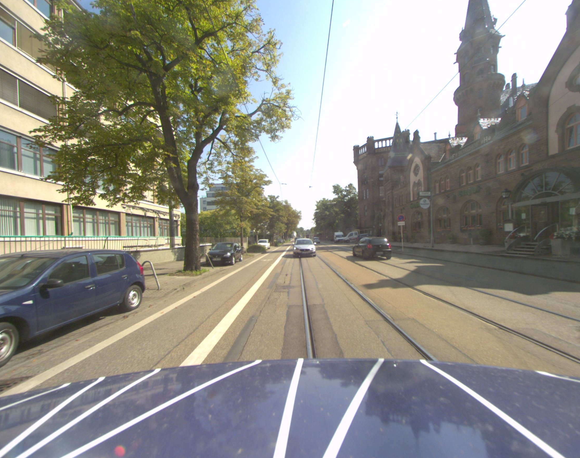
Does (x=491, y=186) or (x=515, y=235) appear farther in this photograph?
(x=491, y=186)

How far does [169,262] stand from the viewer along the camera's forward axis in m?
16.5

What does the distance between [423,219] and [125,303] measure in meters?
30.0

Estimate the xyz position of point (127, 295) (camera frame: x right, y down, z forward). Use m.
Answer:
(-3.79, 1.57, 5.72)

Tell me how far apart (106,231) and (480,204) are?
33.9 metres

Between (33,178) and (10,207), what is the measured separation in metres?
2.35

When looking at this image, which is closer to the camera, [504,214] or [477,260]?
[477,260]

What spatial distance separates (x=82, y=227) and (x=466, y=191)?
33.4 meters

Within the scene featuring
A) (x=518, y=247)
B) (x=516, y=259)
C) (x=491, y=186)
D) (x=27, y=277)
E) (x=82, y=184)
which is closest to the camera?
(x=27, y=277)

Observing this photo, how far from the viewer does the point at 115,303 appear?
5.34 metres

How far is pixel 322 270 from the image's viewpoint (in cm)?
1144

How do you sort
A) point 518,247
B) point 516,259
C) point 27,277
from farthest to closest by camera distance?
1. point 518,247
2. point 516,259
3. point 27,277

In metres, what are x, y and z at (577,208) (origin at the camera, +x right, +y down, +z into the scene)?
(15.34, -1.08, 11.96)

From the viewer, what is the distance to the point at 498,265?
10.9m

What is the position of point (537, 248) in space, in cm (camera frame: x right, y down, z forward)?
(1275, 100, 1154)

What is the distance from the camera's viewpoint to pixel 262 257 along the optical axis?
21260 millimetres

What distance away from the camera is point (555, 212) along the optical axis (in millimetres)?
12967

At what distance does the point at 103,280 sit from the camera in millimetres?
5595

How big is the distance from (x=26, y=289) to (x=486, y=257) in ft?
60.2

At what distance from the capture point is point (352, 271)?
35.7 ft

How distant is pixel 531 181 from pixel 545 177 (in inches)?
23.7

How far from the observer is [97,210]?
2259 cm

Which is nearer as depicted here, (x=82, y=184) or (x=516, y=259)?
(x=82, y=184)
